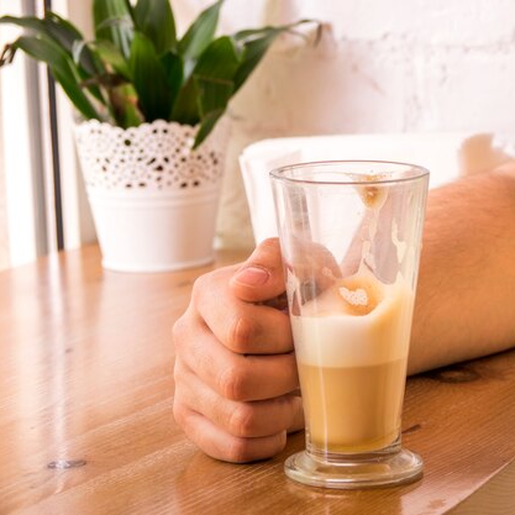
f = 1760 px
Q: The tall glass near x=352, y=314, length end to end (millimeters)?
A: I make the tall glass near x=352, y=314 about 152 millimetres.
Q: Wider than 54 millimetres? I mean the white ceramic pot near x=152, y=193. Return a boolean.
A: True
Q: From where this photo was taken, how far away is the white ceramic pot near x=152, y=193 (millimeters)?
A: I'd say 1428 millimetres.
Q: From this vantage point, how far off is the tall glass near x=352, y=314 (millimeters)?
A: Close to 818 millimetres.
